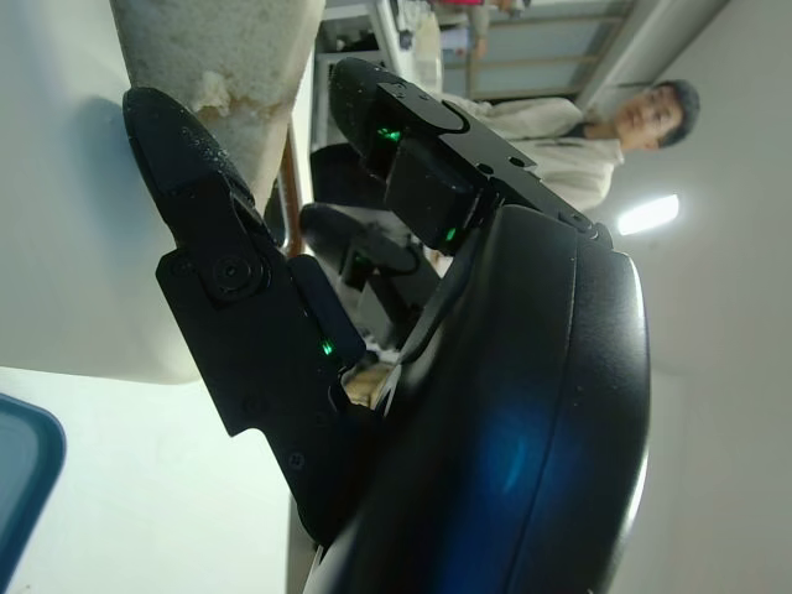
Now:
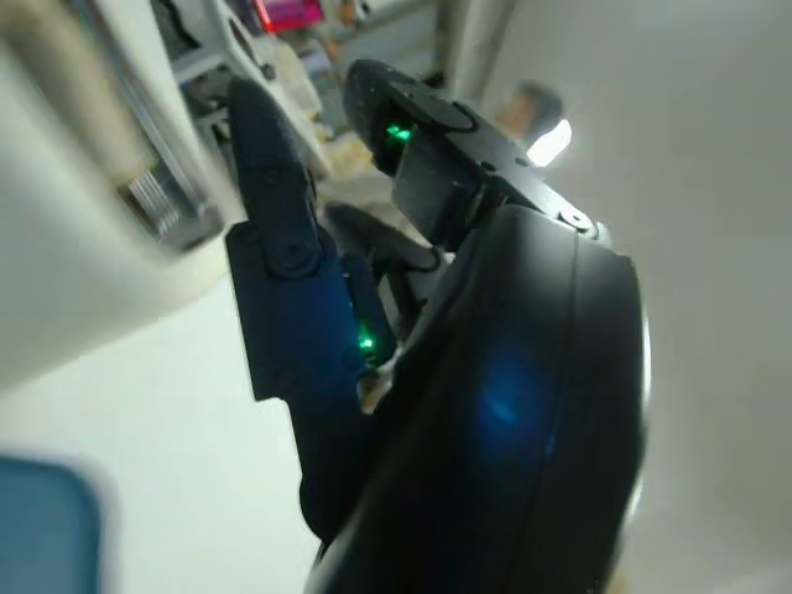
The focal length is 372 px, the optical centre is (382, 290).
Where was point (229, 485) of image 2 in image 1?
[204, 455]
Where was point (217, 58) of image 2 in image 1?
[364, 9]
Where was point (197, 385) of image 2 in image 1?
hidden
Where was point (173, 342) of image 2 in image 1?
hidden
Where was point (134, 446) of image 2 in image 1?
[133, 398]
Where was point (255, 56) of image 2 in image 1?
[400, 18]
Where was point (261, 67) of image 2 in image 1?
[401, 32]
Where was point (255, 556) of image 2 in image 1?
[201, 529]
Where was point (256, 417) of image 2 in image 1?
hidden
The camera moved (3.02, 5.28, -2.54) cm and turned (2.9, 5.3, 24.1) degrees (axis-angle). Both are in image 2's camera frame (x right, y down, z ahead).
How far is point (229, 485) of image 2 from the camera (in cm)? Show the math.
Match in image 1: (204, 455)
Lens distortion: small
Without the rotation = (204, 455) rotated by (-2.9, -5.3, -24.1) degrees = (250, 556)
Disparity in y = 556 - 485 = 71 px
Pixels from centre = 556 - 290 = 266 px
Depth = (focal length * move down - pixels from centre * move ahead) / disparity = (372 * 5.28 - 266 * (-2.54)) / 71 = (1964.16 - (-675.64)) / 71 = 2639.8 / 71 = 37.2 cm
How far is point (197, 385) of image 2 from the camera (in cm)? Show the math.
Match in image 1: hidden, so can't triangulate
Depth ~ 39.1 cm
